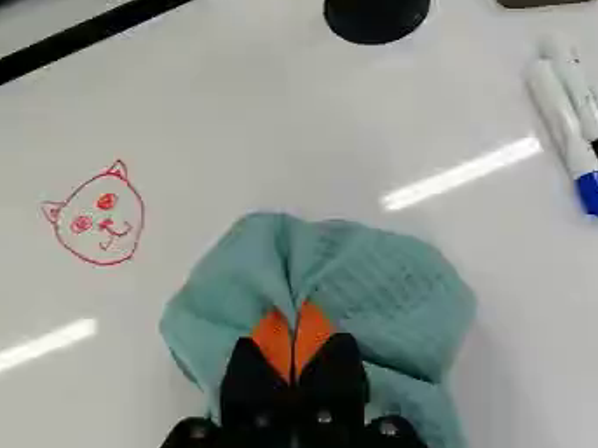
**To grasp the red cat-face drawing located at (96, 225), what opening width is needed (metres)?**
0.07 m wide.

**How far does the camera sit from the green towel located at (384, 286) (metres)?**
That's 0.19 m.

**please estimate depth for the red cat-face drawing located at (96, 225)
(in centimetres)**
About 33 cm from the camera.

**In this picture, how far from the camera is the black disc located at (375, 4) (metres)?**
Roughly 0.36 m.

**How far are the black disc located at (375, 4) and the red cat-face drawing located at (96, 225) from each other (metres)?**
I get 0.30 m.

